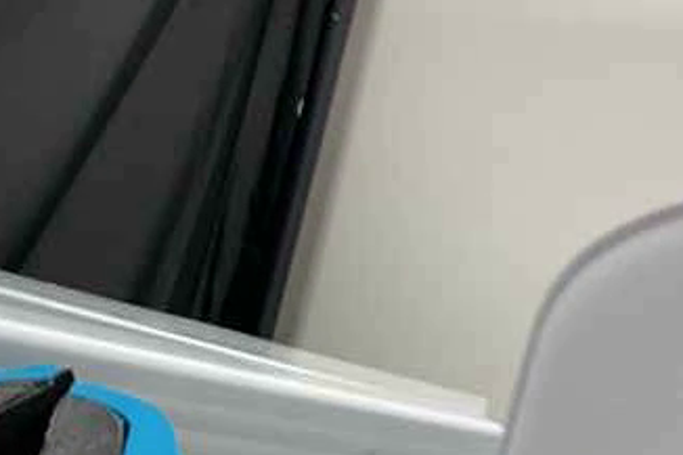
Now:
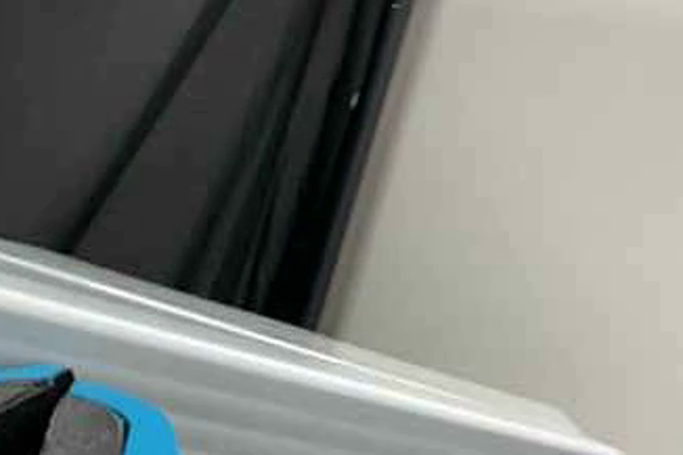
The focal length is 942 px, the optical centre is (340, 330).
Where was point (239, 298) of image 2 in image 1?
[197, 309]
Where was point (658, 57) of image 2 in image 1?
[587, 55]
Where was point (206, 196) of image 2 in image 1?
[157, 208]
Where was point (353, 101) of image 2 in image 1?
[298, 110]
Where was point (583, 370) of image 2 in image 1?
hidden
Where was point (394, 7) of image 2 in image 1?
[334, 19]
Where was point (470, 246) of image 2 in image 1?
[417, 247]
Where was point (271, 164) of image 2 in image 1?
[221, 175]
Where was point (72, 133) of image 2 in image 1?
[17, 151]
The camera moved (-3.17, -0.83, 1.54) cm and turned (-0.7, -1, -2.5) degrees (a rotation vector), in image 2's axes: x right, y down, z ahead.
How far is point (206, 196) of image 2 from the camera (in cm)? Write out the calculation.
Same point in image 1: (157, 208)
Lens distortion: small
Without the rotation = (157, 208) rotated by (0.7, 1, 2.5) degrees = (179, 189)
Shift in x = 179 − 206 = -27 px
Pixels from centre = 179 − 340 = -161 px
Depth = (focal length × move right − pixels from centre × move ahead) ÷ shift = (942 × (-3.17) − (-161) × 1.54) ÷ (-27) = (-2986.14 − (-247.94)) ÷ (-27) = -2738.2 ÷ (-27) = 101.4 cm
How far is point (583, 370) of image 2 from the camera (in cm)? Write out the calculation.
Same point in image 1: hidden, so can't triangulate
Estimated depth ≈ 83.9 cm
